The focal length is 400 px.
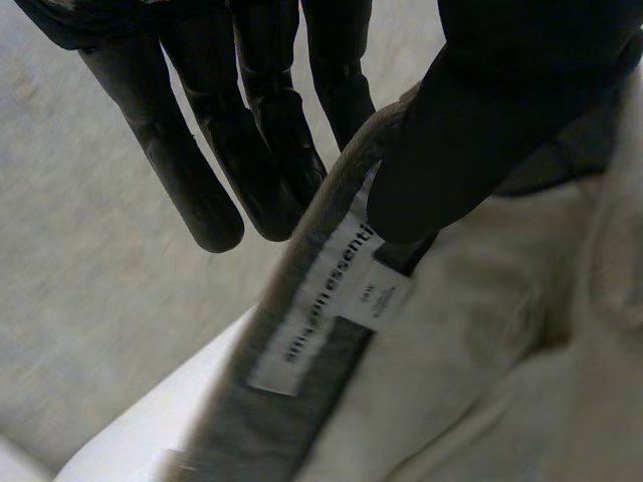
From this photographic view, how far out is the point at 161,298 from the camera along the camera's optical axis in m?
0.57

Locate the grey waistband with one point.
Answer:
[301,341]

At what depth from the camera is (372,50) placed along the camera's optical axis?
637mm

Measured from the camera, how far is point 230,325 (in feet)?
2.02

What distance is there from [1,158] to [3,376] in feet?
0.93

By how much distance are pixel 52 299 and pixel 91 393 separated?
0.480ft

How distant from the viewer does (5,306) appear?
0.51 metres

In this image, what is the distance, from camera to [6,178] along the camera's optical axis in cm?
48.9

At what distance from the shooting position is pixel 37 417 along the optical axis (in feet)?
1.77

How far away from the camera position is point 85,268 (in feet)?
1.75

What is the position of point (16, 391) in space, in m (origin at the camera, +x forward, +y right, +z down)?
(0.526, -0.412, 0.198)

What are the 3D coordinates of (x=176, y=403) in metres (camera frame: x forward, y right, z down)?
(0.510, -0.190, 0.207)

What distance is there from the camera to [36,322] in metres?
0.52

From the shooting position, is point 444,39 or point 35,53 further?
point 444,39

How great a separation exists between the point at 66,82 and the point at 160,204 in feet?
0.61

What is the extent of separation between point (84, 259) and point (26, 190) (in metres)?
0.11

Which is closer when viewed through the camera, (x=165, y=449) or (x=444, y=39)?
(x=165, y=449)
